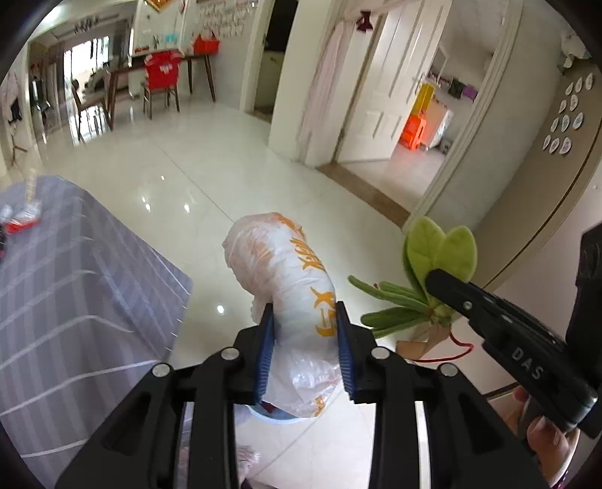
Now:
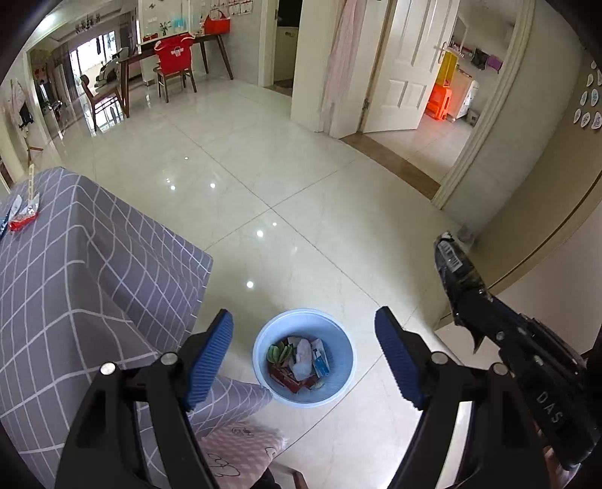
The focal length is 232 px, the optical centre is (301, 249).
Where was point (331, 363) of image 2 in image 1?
hidden
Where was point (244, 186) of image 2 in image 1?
[221, 210]
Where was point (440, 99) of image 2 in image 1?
[414, 129]
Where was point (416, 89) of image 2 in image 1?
[391, 120]
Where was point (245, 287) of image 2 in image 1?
[216, 311]
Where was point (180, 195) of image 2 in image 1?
[156, 214]
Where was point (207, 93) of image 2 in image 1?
[189, 113]
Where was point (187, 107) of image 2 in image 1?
[169, 126]
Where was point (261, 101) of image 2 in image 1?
[240, 126]
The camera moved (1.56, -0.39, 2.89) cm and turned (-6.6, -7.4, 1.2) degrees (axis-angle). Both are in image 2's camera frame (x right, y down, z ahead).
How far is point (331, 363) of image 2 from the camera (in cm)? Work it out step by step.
In image 1: hidden, so can't triangulate
Depth ≈ 61.6 cm
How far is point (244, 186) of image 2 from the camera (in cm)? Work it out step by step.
In image 1: (221, 210)
Lens distortion: small
With the camera's turn undone = (221, 210) rotated by (6.6, 7.4, -1.2) degrees = (251, 185)
Disparity in x = 251 - 244 = 7 px, too small to triangulate
Depth ≈ 109.3 cm
